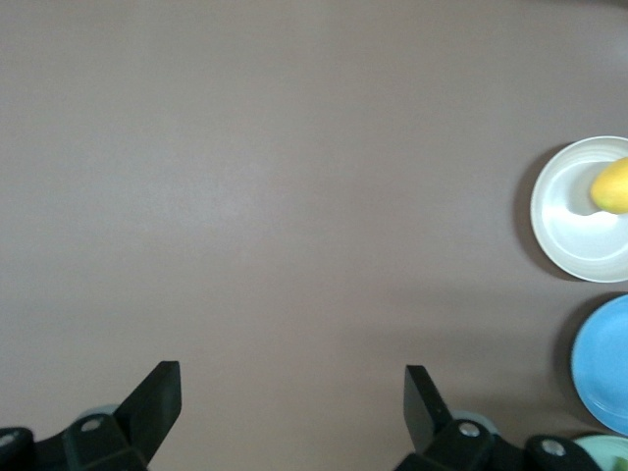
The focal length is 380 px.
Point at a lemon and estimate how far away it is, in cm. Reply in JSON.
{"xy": [613, 185], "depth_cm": 47.8}
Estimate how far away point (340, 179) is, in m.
0.535
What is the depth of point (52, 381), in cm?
54.2
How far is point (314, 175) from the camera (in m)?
0.535
